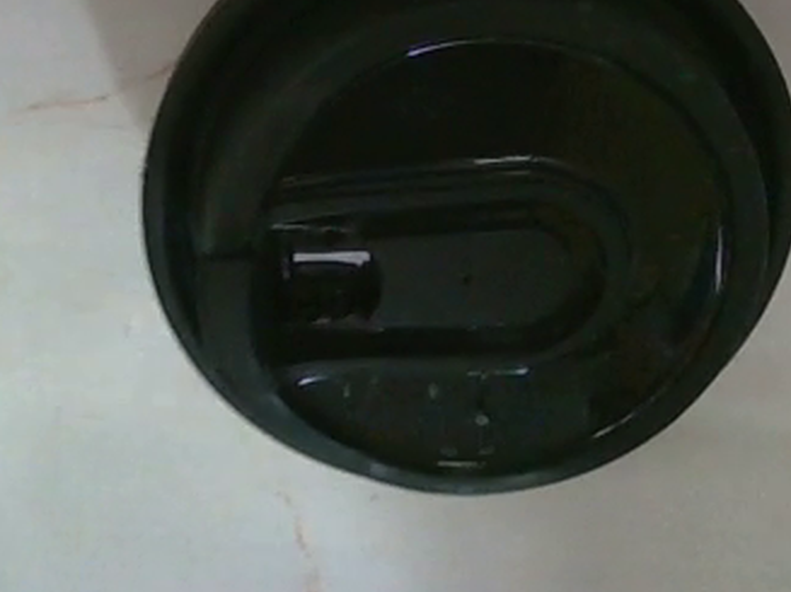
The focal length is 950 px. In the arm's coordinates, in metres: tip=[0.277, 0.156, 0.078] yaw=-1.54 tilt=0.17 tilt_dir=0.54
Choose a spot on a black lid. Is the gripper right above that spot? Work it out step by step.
Black lid: pixel (475, 167)
Spot straight below the gripper: (397, 359)
Offset right in the image: about 0.009 m
Offset up in the image: about 0.027 m
Image right, in the arm's axes = (cos(yaw), sin(yaw)) = (cos(-1.54), sin(-1.54)) = (0.031, -1.000)
Image up, in the arm's axes = (-sin(yaw), cos(yaw)) = (1.000, 0.031)
Move = offset right * image right + offset up * image up = 0.009 * (0.031, -1.000) + 0.027 * (1.000, 0.031) = (0.027, -0.008) m
Goal = tip + move = (0.277, 0.156) + (0.027, -0.008) = (0.304, 0.148) m
Distance to move = sqrt(0.027^2 + (-0.008)^2) = 0.028 m
Lined up (within 0.02 m)? 0.028 >= 0.02, so no
